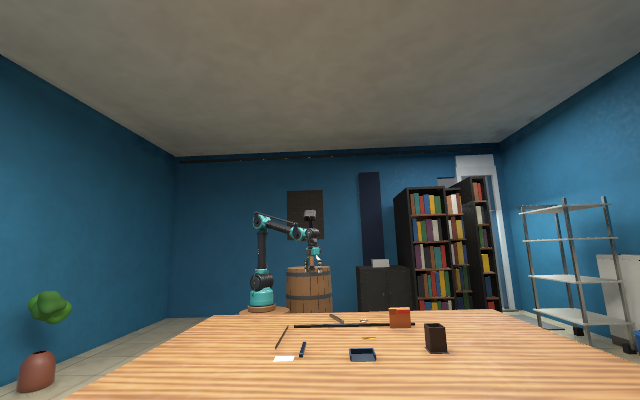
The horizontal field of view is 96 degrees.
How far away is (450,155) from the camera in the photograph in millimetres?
5571

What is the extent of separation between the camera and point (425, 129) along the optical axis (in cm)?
485.1

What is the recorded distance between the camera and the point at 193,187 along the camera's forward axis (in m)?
5.697

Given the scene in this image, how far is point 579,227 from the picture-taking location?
3.836m

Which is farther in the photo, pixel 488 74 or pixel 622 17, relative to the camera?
pixel 488 74

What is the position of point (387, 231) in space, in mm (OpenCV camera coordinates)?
(1262, 589, 5382)

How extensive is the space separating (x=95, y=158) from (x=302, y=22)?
3286 mm

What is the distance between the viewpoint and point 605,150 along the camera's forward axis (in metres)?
3.434

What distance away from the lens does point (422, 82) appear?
3455 mm

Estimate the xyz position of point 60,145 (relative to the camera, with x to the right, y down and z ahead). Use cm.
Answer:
(-300.8, -63.2, 333.6)

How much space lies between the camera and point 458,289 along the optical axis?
453.0 centimetres

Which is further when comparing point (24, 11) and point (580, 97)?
point (580, 97)

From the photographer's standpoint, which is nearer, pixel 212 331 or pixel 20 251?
pixel 212 331

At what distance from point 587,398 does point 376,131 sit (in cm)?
448.3

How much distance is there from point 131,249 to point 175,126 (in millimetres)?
2017

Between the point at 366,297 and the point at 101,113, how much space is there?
455.2cm

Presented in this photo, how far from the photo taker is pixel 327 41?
272.3 cm

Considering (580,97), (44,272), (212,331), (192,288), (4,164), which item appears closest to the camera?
(212,331)

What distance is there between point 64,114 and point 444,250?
520.7cm

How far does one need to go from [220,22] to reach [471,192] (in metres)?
3.960

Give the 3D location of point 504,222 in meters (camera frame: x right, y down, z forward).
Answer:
(3.406, 0.415, 5.313)

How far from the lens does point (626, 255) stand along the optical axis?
3087 mm

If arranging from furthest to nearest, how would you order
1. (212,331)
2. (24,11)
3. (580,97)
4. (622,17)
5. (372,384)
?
1. (580,97)
2. (622,17)
3. (24,11)
4. (212,331)
5. (372,384)
